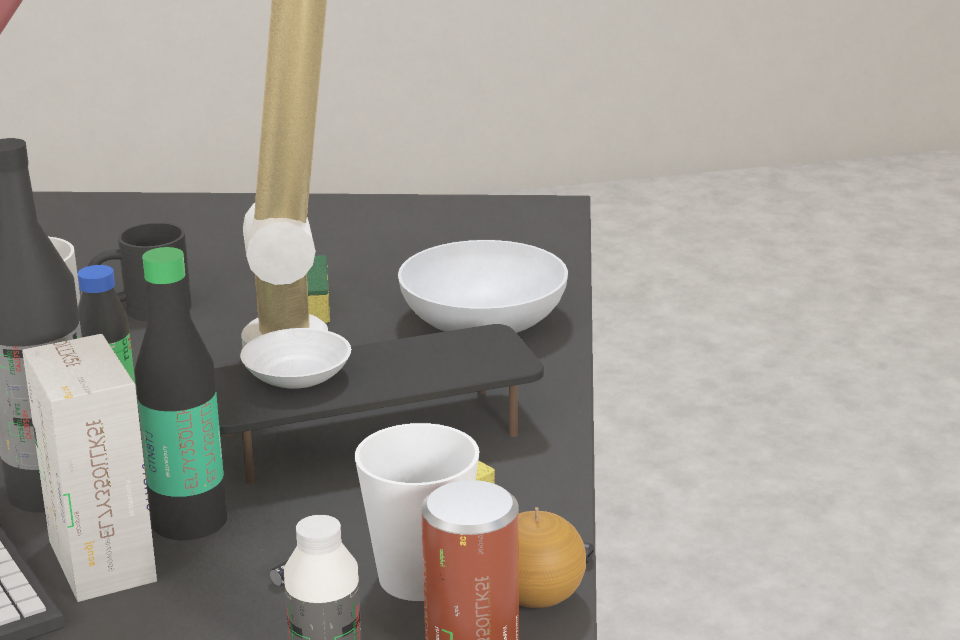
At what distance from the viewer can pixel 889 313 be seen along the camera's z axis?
346.8 centimetres

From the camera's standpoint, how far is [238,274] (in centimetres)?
181.1

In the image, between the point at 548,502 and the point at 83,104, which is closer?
the point at 548,502

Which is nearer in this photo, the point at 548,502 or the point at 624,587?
the point at 548,502

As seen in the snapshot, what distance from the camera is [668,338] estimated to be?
3376 millimetres

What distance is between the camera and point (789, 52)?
4.136m

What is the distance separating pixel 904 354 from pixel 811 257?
48.8 centimetres

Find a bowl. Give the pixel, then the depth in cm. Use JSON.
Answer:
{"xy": [483, 284], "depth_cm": 174.4}

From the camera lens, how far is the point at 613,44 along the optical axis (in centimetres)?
402.7

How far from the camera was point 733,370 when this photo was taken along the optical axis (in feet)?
10.654

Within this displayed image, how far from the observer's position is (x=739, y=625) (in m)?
2.505

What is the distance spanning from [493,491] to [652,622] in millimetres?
1409

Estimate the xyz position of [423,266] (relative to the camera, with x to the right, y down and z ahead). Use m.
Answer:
(-0.057, -0.054, 1.724)

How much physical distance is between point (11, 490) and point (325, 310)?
408 millimetres

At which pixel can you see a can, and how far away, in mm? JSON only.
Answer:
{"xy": [470, 562], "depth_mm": 1137}

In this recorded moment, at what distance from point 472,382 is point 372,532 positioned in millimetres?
229

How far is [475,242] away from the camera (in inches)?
68.74

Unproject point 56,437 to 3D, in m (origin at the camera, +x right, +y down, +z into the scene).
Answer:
(-0.299, 0.083, 1.206)

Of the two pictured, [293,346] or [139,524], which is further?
[293,346]
